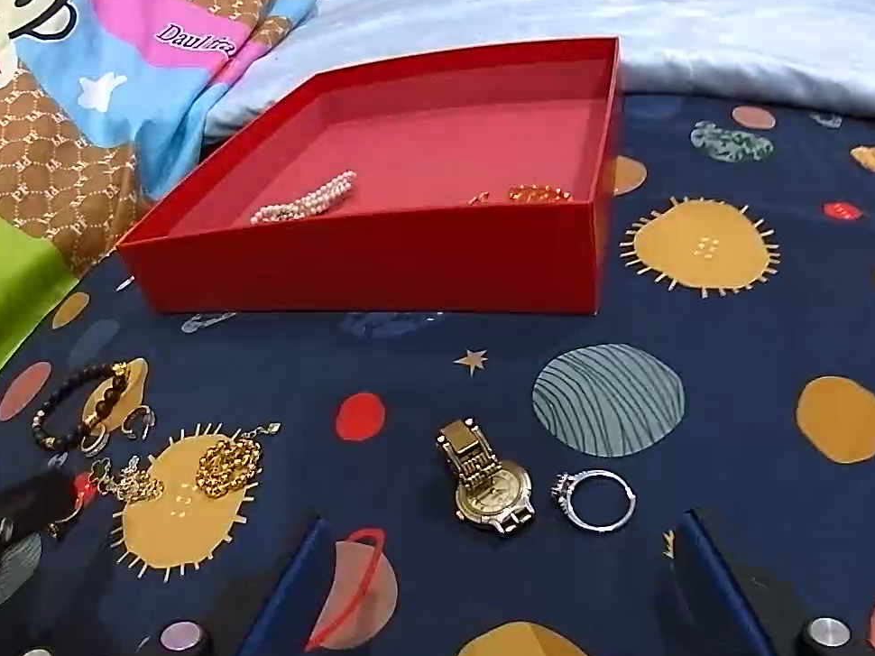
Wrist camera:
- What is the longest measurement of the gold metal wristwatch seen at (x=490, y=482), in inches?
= 1.4
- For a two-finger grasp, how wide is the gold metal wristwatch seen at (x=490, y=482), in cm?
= 2.1
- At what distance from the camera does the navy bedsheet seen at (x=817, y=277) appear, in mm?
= 209
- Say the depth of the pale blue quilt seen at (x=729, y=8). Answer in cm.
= 44.7
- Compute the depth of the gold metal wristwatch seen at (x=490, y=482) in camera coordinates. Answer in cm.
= 16.4
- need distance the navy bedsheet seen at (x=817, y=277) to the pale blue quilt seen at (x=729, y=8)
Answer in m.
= 0.424
